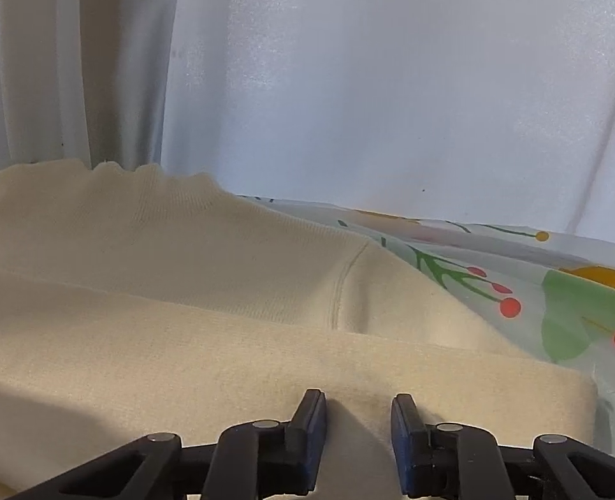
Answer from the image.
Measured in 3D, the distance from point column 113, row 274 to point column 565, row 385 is 0.212 meters.
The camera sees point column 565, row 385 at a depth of 0.161 meters.
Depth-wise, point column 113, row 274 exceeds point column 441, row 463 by 0.138 meters.
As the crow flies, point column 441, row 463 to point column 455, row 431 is 0.008 meters.
